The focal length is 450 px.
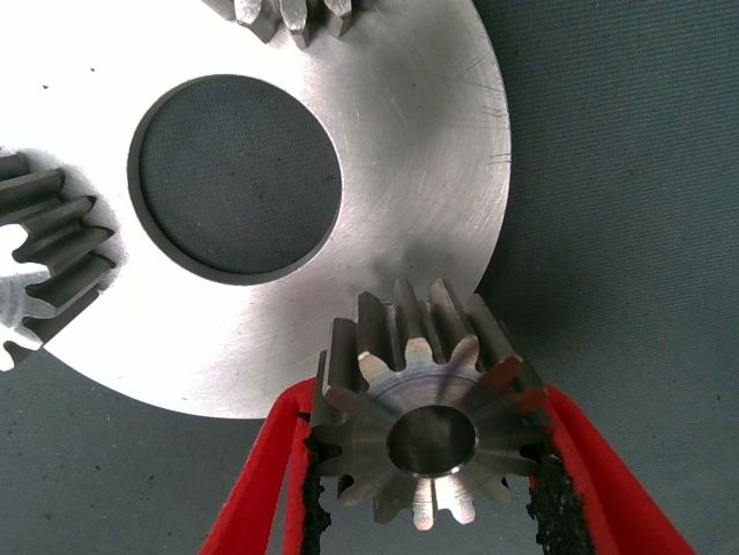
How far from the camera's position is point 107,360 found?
0.395ft

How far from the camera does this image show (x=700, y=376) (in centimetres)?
16.0

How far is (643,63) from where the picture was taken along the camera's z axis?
118 mm

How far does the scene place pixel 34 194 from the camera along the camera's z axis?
9.3 centimetres

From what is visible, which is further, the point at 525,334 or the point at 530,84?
the point at 525,334

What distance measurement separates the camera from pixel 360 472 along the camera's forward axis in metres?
0.079

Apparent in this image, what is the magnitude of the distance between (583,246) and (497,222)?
0.034 meters

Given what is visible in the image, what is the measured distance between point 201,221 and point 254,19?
5.3 centimetres

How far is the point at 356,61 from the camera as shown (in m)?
0.102

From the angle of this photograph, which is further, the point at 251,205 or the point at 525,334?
the point at 525,334

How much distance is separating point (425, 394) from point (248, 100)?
0.081m

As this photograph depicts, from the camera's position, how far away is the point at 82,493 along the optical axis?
5.73 inches

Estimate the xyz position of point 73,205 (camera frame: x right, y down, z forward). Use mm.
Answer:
(-67, -17, 98)

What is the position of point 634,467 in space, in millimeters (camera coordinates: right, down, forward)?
(100, 72, 174)

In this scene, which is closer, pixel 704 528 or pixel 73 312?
pixel 73 312

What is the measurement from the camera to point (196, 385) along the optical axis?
12.7 cm

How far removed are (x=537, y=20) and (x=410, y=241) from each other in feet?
0.205
